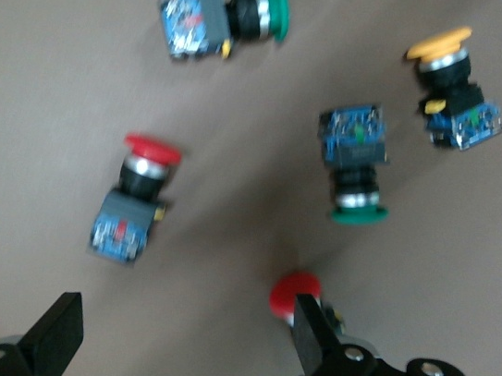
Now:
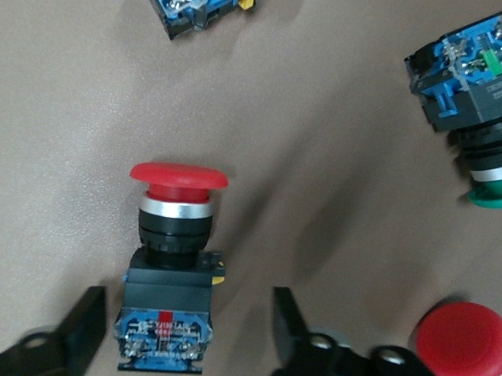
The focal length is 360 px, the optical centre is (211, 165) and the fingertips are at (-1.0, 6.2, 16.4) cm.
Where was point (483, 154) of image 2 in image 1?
[343, 190]
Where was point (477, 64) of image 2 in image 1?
[349, 133]
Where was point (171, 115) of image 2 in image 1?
[160, 108]
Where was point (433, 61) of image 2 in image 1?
[332, 121]
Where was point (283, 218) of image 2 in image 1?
[212, 192]
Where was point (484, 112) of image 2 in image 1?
[344, 164]
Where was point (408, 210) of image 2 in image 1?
[293, 209]
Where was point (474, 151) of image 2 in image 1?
[339, 187]
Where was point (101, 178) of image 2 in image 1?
[105, 135]
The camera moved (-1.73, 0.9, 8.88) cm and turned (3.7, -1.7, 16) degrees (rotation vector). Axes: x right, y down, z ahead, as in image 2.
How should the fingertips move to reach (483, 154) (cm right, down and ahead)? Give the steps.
Same point in image 1: (343, 190)
Lens distortion: small
With the camera's turn undone = (343, 190) rotated by (-3.7, 1.7, -16) degrees = (361, 174)
Parallax in x = 361 - 483 = -122 px
Pixels from centre = 361 - 211 = 150 px
Depth = (focal length * move right - pixels from centre * move ahead) / parallax = (360 * (-1.73) - 150 * 8.88) / (-122) = (-622.8 - 1332) / (-122) = -1954.8 / (-122) = 16.0 cm
Right of the camera: about 12.3 cm
Down from the camera: about -0.5 cm
Offset = (right, down, depth) - fingertips = (12.3, -0.5, 16.0) - (-1.0, 6.2, 16.4) = (13.3, -6.7, -0.4) cm
Between the fingers? no
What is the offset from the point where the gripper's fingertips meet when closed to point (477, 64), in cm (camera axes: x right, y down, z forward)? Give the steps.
Same point in image 1: (349, 133)
Lens distortion: small
With the camera's turn undone = (349, 133) rotated by (-3.7, 1.7, -16) degrees = (349, 117)
Parallax in x = 349 - 477 = -128 px
Pixels from centre = 349 - 211 = 138 px
Depth = (focal length * move right - pixels from centre * move ahead) / parallax = (360 * (-1.73) - 138 * 8.88) / (-128) = (-622.8 - 1225.44) / (-128) = -1848.24 / (-128) = 14.4 cm
Right of the camera: about 10.8 cm
Down from the camera: about -4.1 cm
Offset = (right, down, depth) - fingertips = (10.8, -4.1, 14.4) - (-1.0, 6.2, 16.4) = (11.8, -10.3, -2.0) cm
Between the fingers? no
